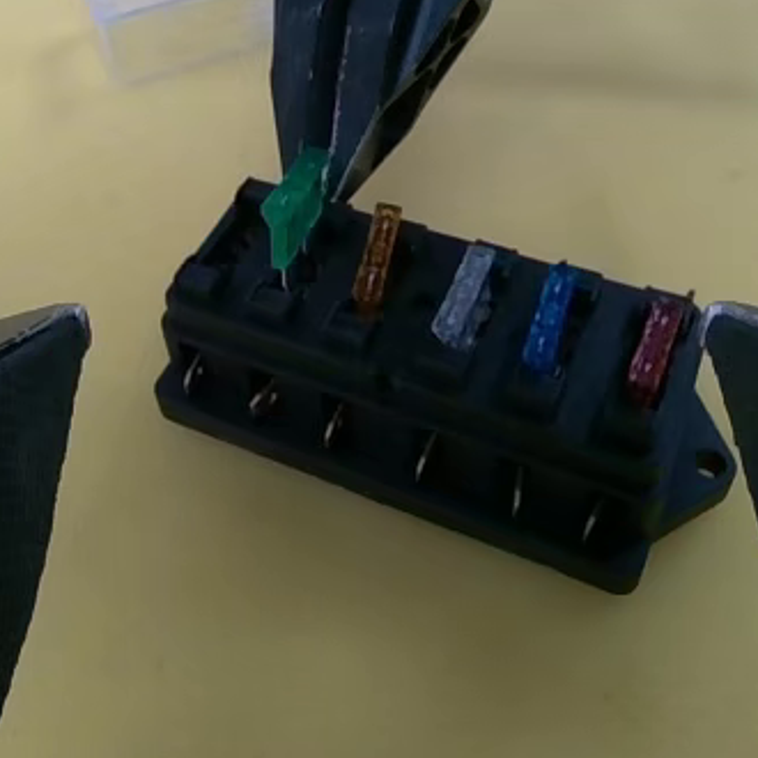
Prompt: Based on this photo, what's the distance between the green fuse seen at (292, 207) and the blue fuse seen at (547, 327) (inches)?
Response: Close to 1.8 inches.

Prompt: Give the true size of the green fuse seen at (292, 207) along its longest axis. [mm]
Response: Approximately 18 millimeters.

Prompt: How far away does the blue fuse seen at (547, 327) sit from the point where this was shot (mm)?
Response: 150 millimeters from the camera.

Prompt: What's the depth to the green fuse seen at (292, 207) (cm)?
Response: Roughly 14.6 centimeters from the viewpoint.

